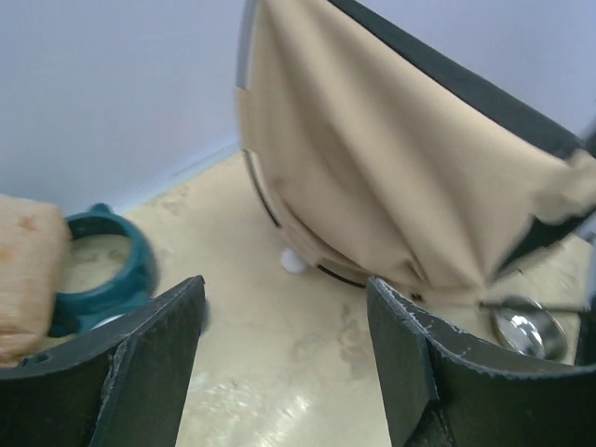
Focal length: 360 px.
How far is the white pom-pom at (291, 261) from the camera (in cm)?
61.7
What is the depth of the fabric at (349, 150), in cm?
36.9
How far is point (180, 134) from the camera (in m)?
0.65
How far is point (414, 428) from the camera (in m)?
0.09
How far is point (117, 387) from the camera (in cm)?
7.7
